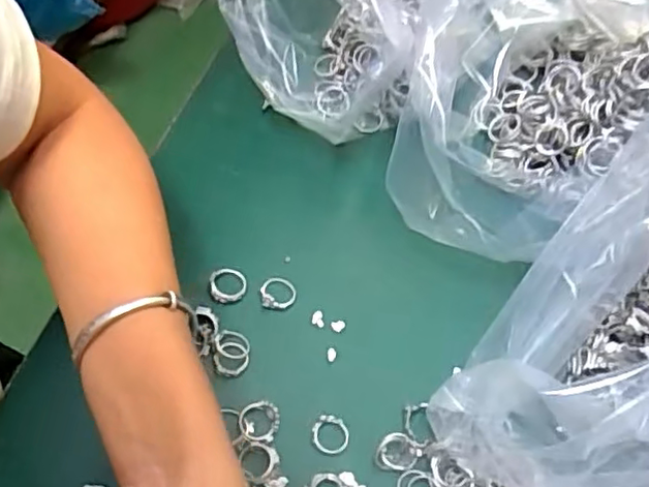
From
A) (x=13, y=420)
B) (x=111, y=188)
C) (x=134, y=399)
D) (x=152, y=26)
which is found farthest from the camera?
(x=152, y=26)

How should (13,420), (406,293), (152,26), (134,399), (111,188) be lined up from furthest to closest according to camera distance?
(152,26) > (406,293) > (13,420) > (111,188) > (134,399)

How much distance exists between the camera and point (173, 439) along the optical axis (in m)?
0.239

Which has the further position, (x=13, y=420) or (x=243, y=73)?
(x=243, y=73)

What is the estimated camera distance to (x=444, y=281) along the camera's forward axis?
405 mm

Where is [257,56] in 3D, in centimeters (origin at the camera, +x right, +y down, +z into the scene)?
(-4.6, -12.3, 43.9)

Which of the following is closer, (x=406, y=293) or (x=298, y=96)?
(x=406, y=293)

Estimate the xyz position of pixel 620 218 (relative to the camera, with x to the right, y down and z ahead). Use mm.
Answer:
(140, -11, 342)

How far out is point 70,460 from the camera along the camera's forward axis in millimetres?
324

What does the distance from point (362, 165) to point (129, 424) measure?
26.0cm

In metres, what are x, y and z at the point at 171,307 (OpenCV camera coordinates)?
(-0.068, 0.028, 0.279)

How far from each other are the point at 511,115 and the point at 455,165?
0.067 metres

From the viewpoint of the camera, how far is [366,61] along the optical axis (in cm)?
47.8

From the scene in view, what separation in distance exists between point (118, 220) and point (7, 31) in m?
0.092

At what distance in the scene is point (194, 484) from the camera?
0.227m

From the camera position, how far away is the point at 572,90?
46.2 cm

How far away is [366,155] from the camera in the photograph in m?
0.462

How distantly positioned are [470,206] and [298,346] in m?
0.144

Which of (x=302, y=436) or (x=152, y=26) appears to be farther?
(x=152, y=26)

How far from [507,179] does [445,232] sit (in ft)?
0.208

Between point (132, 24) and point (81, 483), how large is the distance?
1379 mm

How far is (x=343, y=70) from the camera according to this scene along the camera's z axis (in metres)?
0.483

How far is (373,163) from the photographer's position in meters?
0.459
